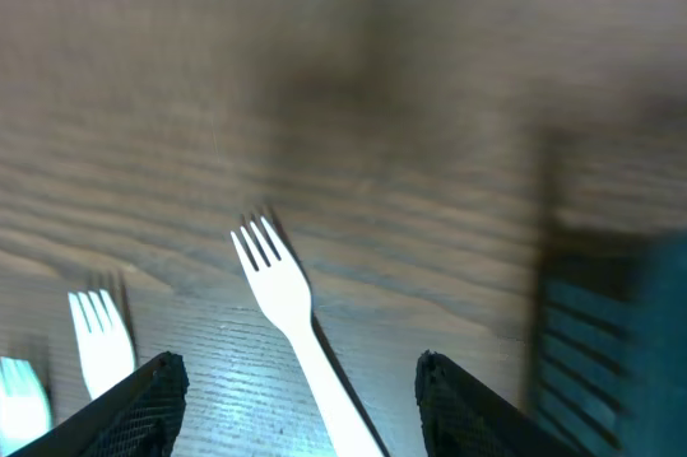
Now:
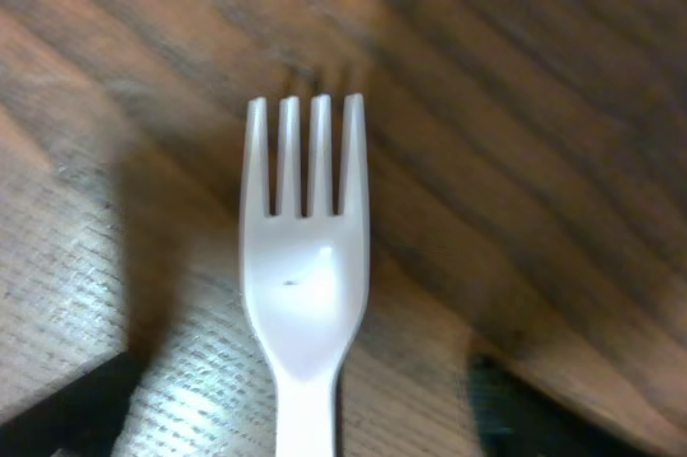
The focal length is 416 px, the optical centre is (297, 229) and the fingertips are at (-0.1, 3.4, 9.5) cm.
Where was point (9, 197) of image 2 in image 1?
[162, 309]
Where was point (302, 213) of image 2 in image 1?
[268, 265]
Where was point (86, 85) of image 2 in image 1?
[177, 254]
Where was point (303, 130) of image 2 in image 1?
[252, 235]
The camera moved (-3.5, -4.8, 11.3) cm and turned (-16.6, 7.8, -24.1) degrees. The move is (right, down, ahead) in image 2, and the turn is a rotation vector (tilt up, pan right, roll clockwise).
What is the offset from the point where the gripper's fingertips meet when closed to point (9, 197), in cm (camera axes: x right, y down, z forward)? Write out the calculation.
Match in image 1: (162, 309)
Lens distortion: small
Without the rotation = (162, 309) rotated by (16.6, -7.8, 24.1) degrees = (99, 113)
Disparity in x = 99 - 9 = 90 px
Pixels from centre = 99 - 297 = -198 px
Depth = (focal length × move right - pixels from centre × move ahead) / disparity = (416 × (-3.5) - (-198) × 11.3) / 90 = (-1456 - (-2237.4)) / 90 = 781.4 / 90 = 8.7 cm
Right of the camera = (x - centre x) × depth / focal length = (9 - 297) × 8.7 / 416 = -6.0 cm
Down from the camera = (y - centre y) × depth / focal length = (197 - 229) × 8.7 / 416 = -0.7 cm
From the fingertips = (right, down, depth) - fingertips = (-6.0, -0.7, 8.7) - (-0.1, 3.4, 9.5) = (-5.9, -4.1, -0.8) cm
Between the fingers? no
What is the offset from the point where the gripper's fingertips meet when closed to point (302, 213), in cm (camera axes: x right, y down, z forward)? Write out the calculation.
Match in image 1: (268, 265)
Lens distortion: small
Without the rotation = (268, 265) rotated by (16.6, -7.8, 24.1) degrees = (223, 118)
Disparity in y = 118 - 213 = -95 px
Pixels from centre = 118 - 229 = -111 px
Depth = (focal length × move down - pixels from centre × move ahead) / disparity = (416 × (-4.8) - (-111) × 11.3) / (-95) = (-1996.8 - (-1254.3)) / (-95) = -742.5 / (-95) = 7.8 cm
Right of the camera = (x - centre x) × depth / focal length = (302 - 297) × 7.8 / 416 = 0.1 cm
Down from the camera = (y - centre y) × depth / focal length = (213 - 229) × 7.8 / 416 = -0.3 cm
From the fingertips = (right, down, depth) - fingertips = (0.1, -0.3, 7.8) - (-0.1, 3.4, 9.5) = (0.2, -3.7, -1.7) cm
Between the fingers? no
